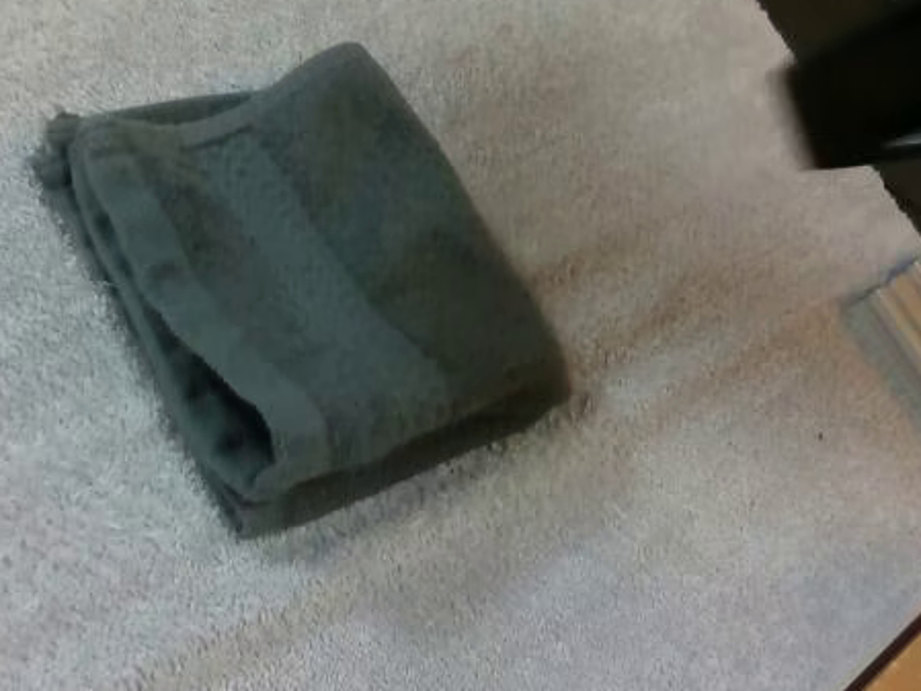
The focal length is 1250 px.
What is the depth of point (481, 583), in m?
0.41
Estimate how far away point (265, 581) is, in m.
0.37
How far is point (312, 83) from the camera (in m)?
0.45
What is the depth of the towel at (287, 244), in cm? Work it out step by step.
Actual size ≈ 14.6 cm
Edge pixels: (205, 97), (415, 473)
Size in the image = sqrt((415 - 205)^2 + (473 - 97)^2) = 431 px
Depth = focal length * actual size / size in the image = 1250 * 14.6 / 431 = 42.3 cm
